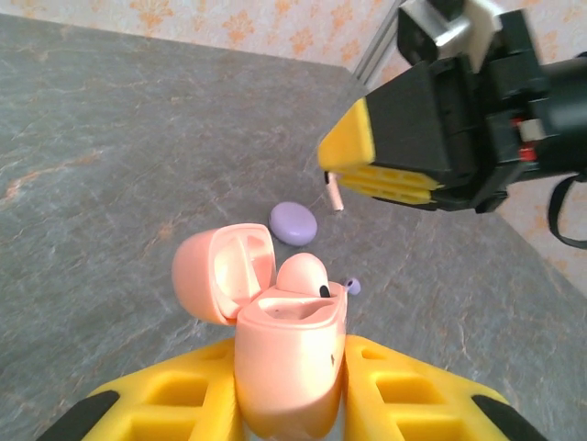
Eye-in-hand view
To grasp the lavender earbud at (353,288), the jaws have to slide right.
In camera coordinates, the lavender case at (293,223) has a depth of 0.35 m.
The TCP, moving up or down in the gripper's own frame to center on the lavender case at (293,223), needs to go 0.08 m down.
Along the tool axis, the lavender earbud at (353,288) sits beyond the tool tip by 0.21 m.
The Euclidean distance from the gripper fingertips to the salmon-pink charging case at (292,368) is 0.03 m.
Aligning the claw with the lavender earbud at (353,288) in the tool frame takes 0.06 m to the right and 0.13 m down.
